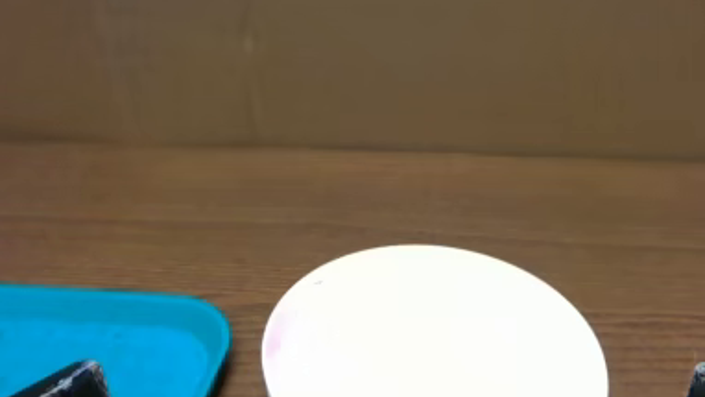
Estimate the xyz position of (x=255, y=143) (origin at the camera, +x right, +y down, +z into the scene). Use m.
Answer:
(-0.102, -0.059, 0.644)

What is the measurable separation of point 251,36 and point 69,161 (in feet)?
0.759

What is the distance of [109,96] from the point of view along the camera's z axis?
64.3cm

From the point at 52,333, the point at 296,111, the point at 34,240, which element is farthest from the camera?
the point at 296,111

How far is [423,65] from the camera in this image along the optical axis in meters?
0.571

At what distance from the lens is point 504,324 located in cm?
35.5

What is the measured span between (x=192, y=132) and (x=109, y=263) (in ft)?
0.725

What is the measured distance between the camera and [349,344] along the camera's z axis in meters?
0.336

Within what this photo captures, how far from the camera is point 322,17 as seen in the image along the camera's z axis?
0.563 m

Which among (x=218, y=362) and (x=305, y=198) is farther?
(x=305, y=198)

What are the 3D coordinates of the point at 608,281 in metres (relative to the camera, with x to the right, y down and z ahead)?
(0.183, 0.059, 0.419)

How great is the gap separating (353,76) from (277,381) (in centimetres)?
35.2

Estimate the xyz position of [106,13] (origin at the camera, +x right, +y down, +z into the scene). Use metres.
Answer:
(-0.241, -0.182, 0.596)

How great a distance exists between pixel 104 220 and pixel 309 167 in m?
0.191

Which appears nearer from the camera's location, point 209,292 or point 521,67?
point 209,292

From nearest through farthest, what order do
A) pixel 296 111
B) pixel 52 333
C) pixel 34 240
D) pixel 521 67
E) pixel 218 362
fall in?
pixel 218 362 → pixel 52 333 → pixel 34 240 → pixel 521 67 → pixel 296 111

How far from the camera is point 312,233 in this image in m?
0.490

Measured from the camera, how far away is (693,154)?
0.572 metres

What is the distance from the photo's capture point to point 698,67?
1.731ft

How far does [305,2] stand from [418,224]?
0.771 feet

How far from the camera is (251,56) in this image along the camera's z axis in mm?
594

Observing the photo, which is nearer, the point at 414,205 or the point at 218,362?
the point at 218,362

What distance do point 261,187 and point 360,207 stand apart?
0.103 m
